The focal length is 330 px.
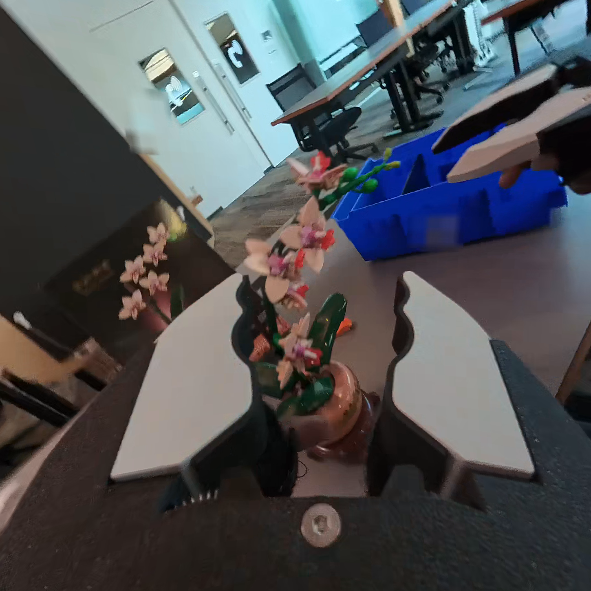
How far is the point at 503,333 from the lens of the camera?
323mm

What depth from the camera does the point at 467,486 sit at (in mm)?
58

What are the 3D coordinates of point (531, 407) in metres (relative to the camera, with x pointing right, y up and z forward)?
(0.052, -0.024, 0.067)

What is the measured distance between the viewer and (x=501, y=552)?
44 mm

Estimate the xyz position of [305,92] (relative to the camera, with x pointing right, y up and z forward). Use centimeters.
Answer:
(11.7, 196.2, 318.4)

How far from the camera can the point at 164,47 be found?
4.368 metres

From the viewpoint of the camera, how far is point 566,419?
0.064 m

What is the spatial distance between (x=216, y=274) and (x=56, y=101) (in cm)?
33.2

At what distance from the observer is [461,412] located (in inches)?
2.66

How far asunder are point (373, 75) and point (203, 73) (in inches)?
125.35

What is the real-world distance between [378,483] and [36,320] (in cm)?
48.9

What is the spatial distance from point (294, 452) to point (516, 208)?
14.93 inches

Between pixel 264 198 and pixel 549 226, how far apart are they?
4.093 meters

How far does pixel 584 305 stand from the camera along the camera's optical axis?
0.971 feet

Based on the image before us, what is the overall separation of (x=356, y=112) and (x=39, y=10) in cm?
362.0

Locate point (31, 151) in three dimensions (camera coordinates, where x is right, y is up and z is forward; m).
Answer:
(-0.358, 0.197, 0.484)

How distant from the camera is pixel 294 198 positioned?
3.582 metres

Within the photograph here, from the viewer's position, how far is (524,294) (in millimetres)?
343
